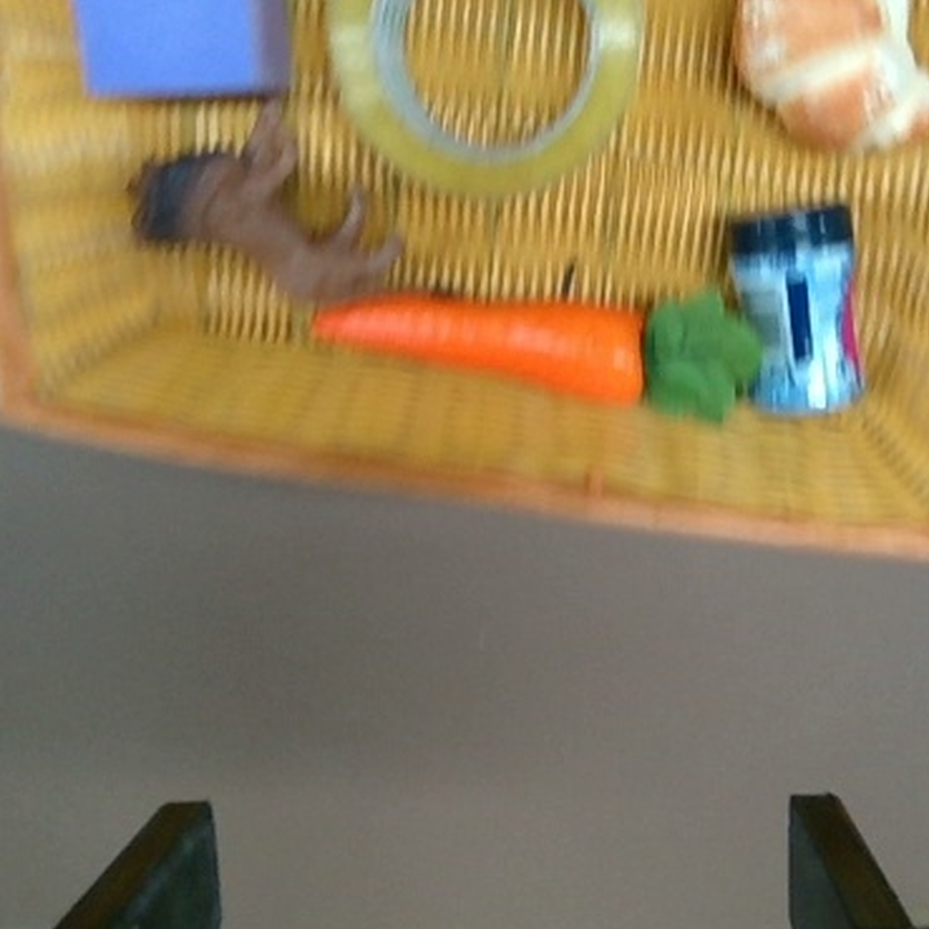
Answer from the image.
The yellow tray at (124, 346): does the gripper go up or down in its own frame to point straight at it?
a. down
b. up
b. up
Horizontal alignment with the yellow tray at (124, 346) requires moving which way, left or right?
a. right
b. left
b. left
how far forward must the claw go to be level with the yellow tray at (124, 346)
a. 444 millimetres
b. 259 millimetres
b. 259 millimetres
